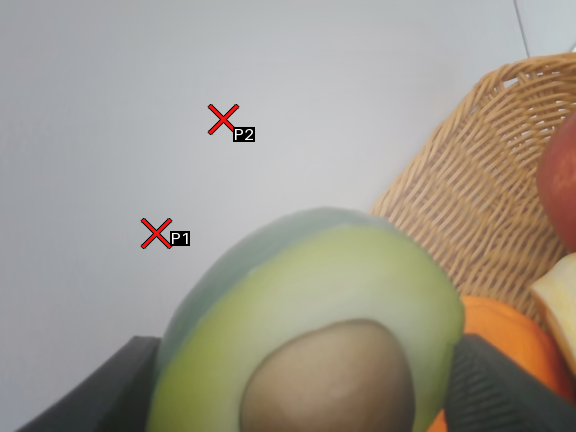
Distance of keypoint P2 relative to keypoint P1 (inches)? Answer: 2.3 in
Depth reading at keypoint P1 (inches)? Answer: 9.5 in
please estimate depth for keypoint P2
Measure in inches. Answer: 9.8 in
